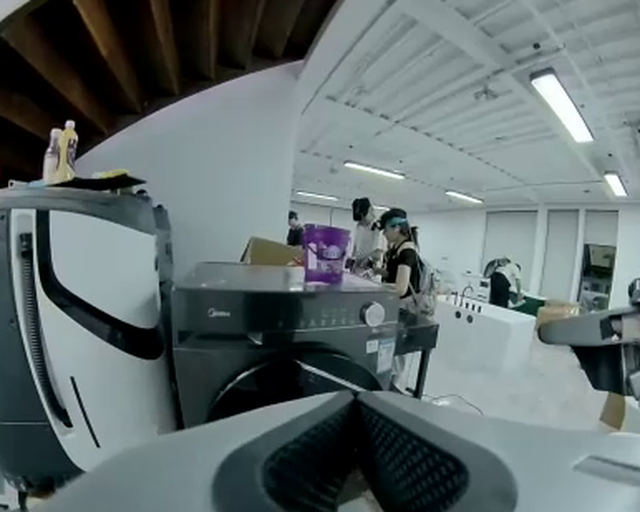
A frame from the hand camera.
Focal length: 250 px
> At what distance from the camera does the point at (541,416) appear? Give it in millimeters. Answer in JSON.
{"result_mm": 1377}
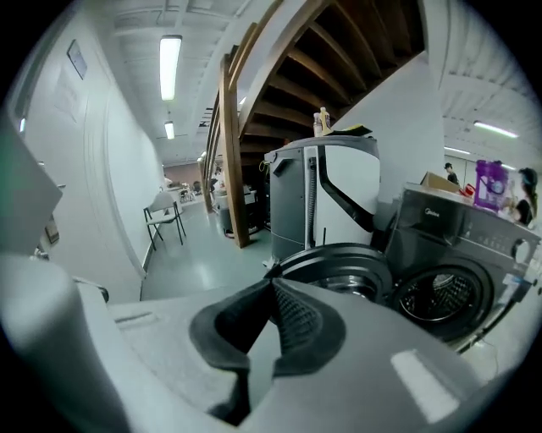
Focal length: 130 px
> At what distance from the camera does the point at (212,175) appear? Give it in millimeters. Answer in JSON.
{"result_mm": 2280}
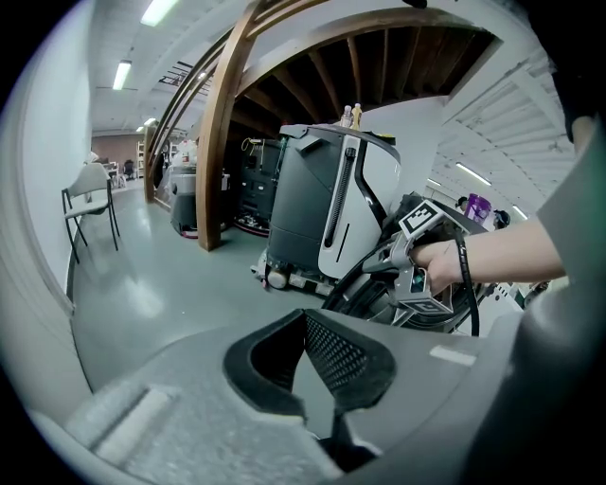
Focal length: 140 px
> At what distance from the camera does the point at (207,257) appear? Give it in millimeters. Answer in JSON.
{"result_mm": 1092}
